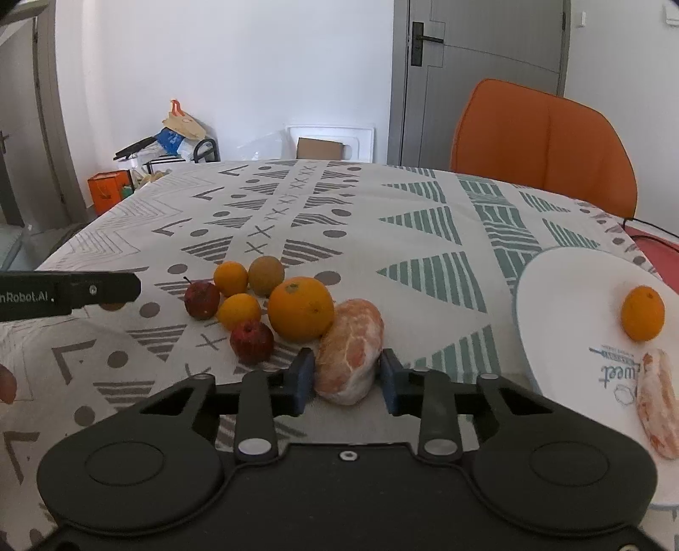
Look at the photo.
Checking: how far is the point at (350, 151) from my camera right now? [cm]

156 centimetres

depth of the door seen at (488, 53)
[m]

1.11 metres

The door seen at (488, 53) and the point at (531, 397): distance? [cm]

165 centimetres

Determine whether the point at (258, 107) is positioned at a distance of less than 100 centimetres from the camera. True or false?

false

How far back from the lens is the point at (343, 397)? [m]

0.13 metres

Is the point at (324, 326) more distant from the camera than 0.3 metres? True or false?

false

